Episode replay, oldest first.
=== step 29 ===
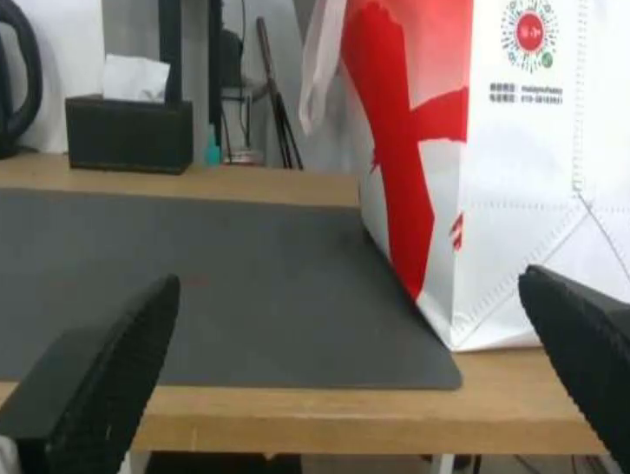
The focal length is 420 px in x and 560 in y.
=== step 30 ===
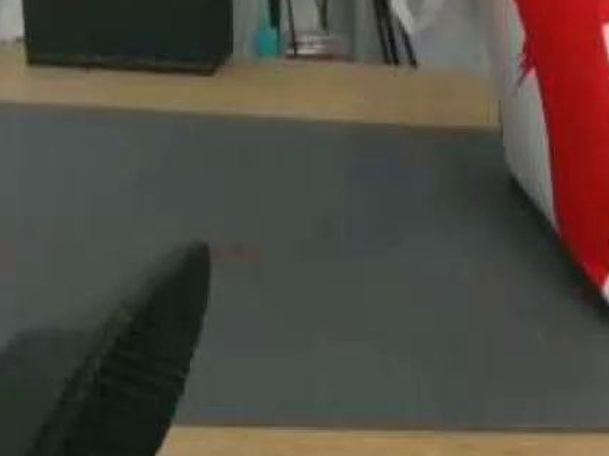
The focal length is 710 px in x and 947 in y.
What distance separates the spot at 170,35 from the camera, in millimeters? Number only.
812
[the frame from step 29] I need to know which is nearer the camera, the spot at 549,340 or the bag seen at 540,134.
spot at 549,340
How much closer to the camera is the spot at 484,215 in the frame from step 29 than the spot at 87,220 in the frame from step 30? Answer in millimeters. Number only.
155
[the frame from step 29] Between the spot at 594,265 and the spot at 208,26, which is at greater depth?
spot at 208,26
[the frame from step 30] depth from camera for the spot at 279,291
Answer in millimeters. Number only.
392
